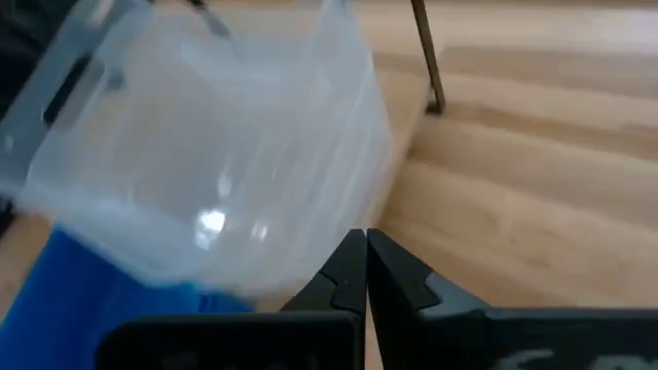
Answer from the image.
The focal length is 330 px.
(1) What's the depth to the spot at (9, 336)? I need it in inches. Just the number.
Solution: 9.1
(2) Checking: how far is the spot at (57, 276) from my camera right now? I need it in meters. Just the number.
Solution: 0.251
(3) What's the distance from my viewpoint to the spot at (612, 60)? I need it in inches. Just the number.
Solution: 9.5
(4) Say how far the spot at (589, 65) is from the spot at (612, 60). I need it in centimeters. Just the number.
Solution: 1.4
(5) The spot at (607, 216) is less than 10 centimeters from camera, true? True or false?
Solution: false
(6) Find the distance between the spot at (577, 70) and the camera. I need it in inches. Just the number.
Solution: 9.8
